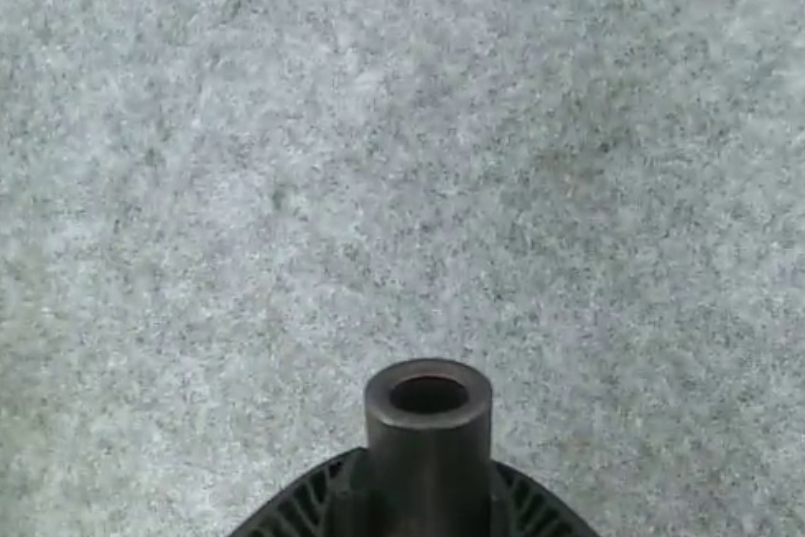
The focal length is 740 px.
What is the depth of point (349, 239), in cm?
24.7
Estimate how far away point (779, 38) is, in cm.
22.8
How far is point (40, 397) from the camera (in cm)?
26.3
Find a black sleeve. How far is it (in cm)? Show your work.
Location: (427, 457)
Endpoints: (372, 482), (489, 479)
Span in pixels = √((489 − 372)² + (482 − 479)²) = 117 px
Real span ≈ 1.9 cm
Distance = focal length × real span / span in pixels = 740 × 1.9 / 117 = 12.0 cm
